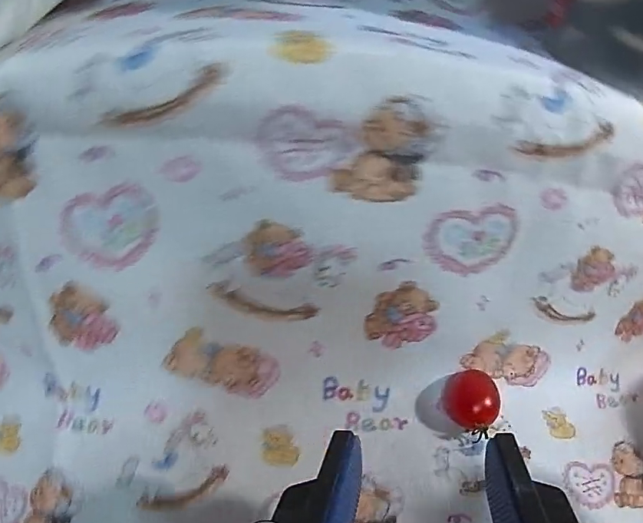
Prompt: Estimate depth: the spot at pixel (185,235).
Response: 15.9 centimetres.

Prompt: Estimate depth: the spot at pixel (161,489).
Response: 16.5 centimetres.

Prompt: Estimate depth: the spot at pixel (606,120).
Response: 14.0 centimetres.

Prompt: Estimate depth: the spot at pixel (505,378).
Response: 21.1 centimetres.

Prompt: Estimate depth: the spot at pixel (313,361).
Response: 19.8 centimetres.

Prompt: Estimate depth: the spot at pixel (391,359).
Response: 20.1 centimetres.

